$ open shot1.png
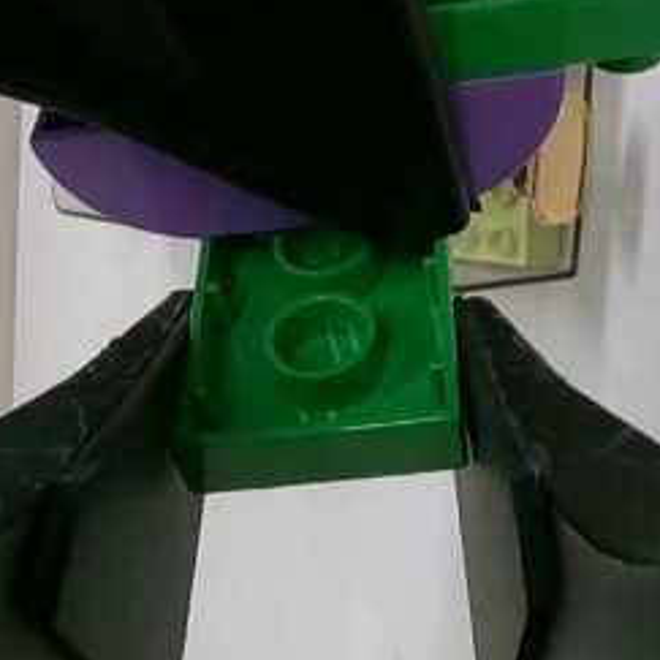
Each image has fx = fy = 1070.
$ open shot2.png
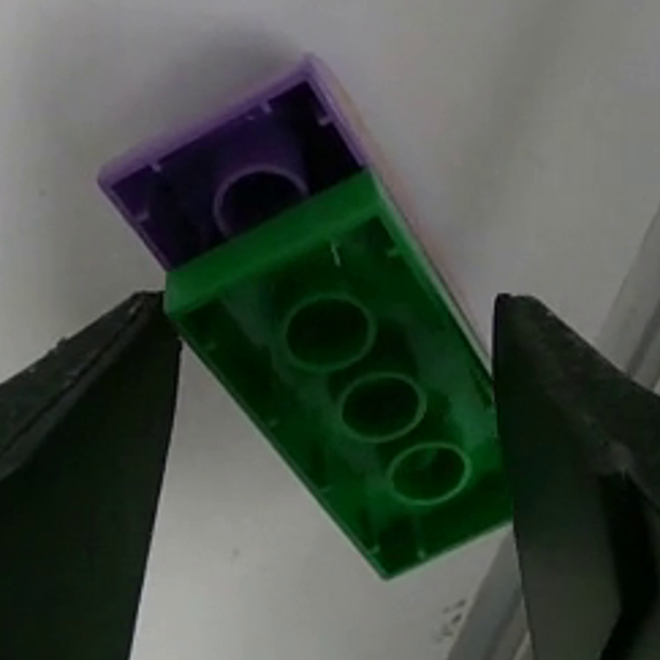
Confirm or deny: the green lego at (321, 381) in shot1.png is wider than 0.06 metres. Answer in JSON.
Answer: {"value": false}
